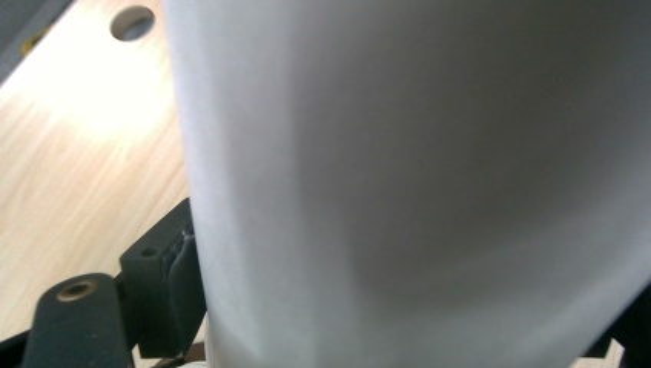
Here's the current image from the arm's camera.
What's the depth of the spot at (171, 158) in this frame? 307 millimetres
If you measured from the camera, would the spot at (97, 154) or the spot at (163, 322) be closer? the spot at (163, 322)
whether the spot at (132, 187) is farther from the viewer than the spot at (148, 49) no
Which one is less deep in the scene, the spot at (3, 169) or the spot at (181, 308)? the spot at (181, 308)
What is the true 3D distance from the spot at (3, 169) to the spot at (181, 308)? 369 millimetres
